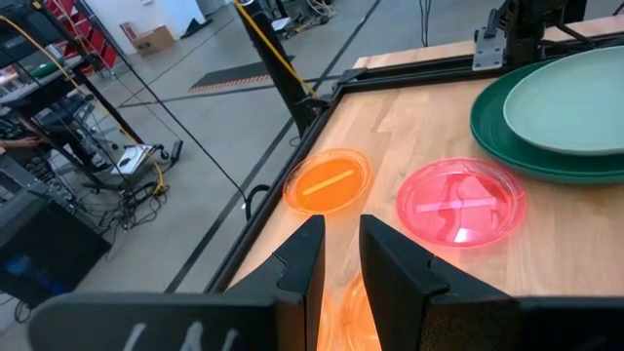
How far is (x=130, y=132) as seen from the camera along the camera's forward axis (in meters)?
2.91

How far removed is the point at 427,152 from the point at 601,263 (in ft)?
0.87

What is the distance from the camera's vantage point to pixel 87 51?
7.642 ft

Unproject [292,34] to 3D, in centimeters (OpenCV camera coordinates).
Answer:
(-30.5, -202.0, 441.5)

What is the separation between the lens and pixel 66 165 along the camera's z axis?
3162 mm

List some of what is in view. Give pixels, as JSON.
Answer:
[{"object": "yellow cable", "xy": [272, 48]}]

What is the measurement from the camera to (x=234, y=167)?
8.007 ft

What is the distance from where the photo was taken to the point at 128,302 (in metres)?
0.04

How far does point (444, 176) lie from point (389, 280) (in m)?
0.43

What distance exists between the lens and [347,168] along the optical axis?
1.848 ft

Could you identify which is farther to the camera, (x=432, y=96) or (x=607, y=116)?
(x=432, y=96)

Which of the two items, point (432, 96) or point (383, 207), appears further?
point (432, 96)

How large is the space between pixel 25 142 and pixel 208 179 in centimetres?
158.3

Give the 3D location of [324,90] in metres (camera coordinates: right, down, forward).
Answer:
(0.085, -0.801, 2.862)

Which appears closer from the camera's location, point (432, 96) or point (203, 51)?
point (432, 96)

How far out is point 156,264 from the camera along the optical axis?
198.3cm

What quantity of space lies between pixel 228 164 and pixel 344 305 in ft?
7.37

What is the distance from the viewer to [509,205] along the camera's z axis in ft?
1.30
